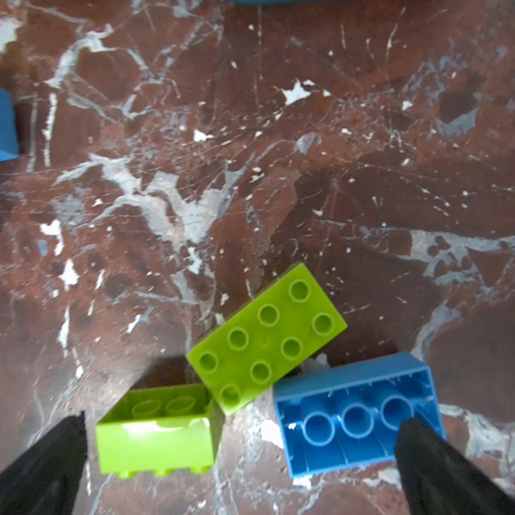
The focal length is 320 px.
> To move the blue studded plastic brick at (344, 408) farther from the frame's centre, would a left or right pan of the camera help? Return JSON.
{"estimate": "left"}
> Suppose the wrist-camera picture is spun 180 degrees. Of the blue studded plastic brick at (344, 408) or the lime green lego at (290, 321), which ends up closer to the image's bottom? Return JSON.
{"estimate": "the lime green lego"}
